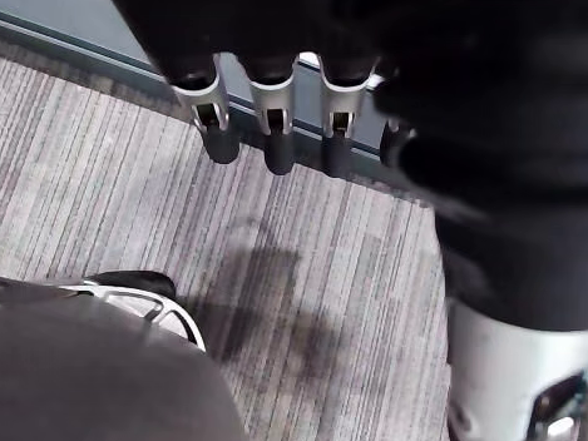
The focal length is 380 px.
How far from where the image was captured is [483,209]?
0.06 m

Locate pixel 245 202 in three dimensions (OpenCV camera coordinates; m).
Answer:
(-0.073, -0.026, 0.588)

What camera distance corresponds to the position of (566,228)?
0.06 m

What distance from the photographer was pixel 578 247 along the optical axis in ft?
0.19

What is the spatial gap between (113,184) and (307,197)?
28.0cm

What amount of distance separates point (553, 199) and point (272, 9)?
0.06 meters

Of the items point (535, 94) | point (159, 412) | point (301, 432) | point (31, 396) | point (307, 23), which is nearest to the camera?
point (535, 94)

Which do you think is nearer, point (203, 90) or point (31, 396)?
point (31, 396)

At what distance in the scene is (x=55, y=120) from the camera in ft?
1.87

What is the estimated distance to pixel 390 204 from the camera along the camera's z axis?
0.62 meters

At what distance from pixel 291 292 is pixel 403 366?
21.4 centimetres

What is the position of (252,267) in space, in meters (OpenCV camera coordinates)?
(-0.061, 0.071, 0.571)

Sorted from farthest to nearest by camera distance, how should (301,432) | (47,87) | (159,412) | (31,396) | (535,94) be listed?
(47,87) → (301,432) → (159,412) → (31,396) → (535,94)

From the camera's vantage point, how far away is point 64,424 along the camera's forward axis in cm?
9.9

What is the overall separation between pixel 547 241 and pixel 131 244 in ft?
1.85

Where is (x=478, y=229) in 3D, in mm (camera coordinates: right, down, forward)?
(33, 2, 65)

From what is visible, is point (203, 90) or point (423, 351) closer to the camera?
point (203, 90)

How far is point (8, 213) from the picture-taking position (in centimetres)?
54.0

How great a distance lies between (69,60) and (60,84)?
0.116ft

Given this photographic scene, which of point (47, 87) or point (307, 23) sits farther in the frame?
point (47, 87)

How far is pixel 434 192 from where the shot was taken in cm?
6.9

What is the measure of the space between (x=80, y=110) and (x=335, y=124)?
53.3cm

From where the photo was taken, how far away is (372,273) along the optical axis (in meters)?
0.59
